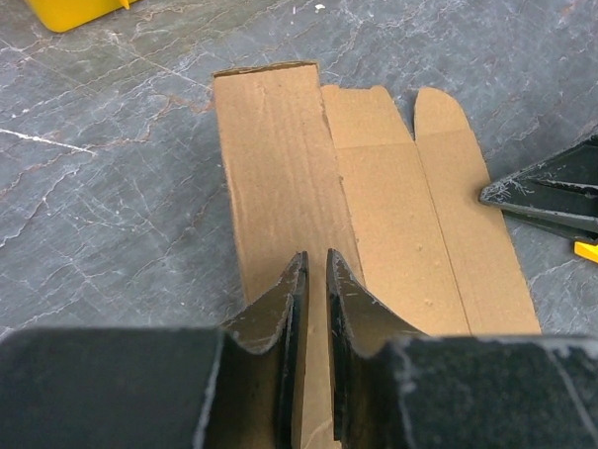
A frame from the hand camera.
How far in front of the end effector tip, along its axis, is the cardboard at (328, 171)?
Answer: Around 4.1 cm
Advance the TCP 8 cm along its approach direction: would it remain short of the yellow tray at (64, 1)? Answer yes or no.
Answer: Yes
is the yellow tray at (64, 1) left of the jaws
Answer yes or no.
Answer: Yes
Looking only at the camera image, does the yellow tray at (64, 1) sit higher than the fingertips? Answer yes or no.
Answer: Yes
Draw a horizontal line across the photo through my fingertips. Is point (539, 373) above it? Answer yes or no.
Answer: No
